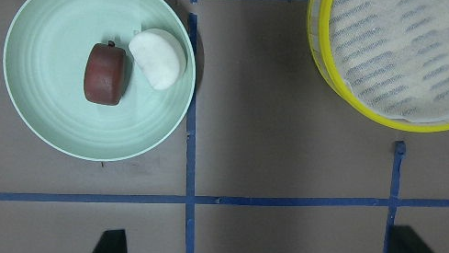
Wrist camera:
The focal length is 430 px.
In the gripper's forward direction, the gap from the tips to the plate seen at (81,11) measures 12 inches.
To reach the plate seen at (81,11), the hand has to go left.
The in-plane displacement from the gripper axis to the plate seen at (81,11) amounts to 6 inches left and 4 inches up.
